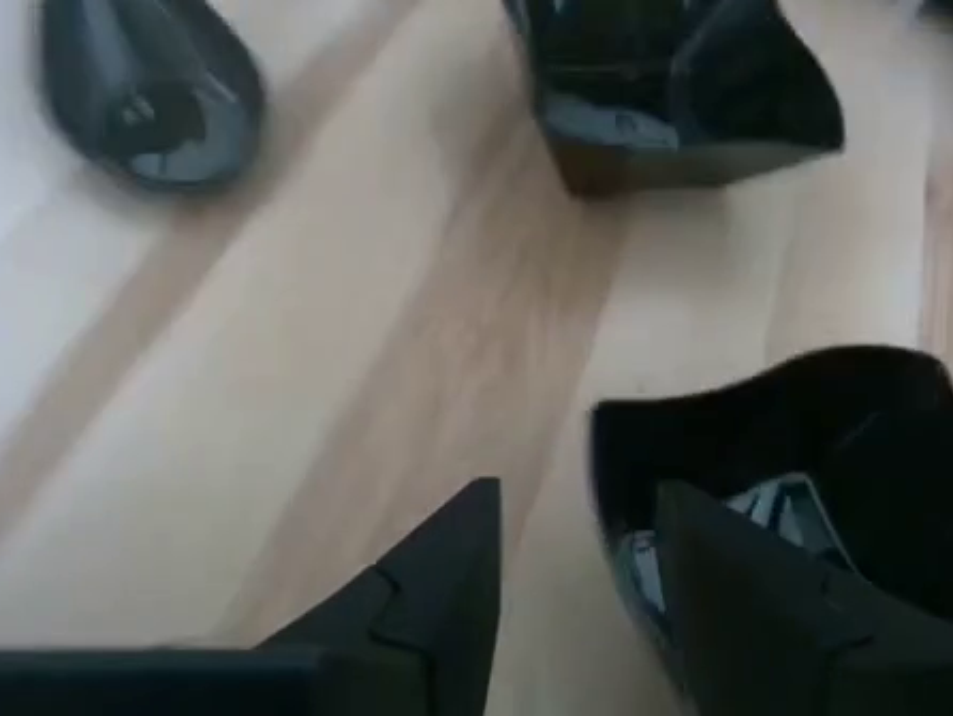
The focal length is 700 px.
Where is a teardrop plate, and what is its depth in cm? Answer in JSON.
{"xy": [150, 86], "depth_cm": 17.0}
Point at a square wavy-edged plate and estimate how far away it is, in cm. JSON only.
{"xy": [879, 503], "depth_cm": 14.4}
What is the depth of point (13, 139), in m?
0.175
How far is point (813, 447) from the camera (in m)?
0.151
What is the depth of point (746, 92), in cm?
19.2
